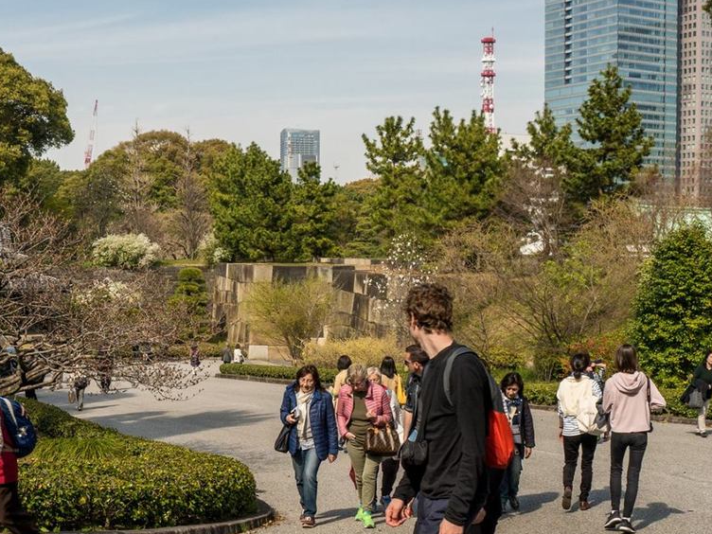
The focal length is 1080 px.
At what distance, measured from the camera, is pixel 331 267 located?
150 ft

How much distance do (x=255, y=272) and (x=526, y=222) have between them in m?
13.3

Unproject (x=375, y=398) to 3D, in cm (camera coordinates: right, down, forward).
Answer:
(20, 135, 1103)

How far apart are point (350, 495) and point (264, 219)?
43.0m

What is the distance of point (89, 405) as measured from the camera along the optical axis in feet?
88.3

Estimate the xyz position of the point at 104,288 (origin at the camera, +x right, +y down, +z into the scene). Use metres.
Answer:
(-3.80, 0.33, 16.19)

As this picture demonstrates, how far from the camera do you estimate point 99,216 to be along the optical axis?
73013 millimetres

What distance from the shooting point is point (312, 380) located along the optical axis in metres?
10.7

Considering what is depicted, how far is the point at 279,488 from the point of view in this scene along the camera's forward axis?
1366 centimetres

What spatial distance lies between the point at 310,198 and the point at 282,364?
16.6 meters

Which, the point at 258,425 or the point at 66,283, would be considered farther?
the point at 258,425

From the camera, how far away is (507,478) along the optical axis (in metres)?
10.4

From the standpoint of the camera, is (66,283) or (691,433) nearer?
(66,283)

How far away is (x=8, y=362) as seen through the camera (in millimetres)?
15551

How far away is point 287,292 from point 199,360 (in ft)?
16.8

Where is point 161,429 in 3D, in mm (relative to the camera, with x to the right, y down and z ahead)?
(-3819, 3184, 20858)

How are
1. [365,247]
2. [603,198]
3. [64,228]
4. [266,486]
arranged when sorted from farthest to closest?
[365,247], [603,198], [64,228], [266,486]

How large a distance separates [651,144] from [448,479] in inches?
1509

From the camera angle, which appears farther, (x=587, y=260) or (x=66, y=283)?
(x=587, y=260)

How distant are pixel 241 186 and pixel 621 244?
2613 centimetres

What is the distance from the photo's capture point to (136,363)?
50.8 ft

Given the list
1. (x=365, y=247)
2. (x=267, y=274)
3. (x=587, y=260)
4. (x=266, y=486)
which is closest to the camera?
(x=266, y=486)

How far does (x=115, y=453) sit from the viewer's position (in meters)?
12.1
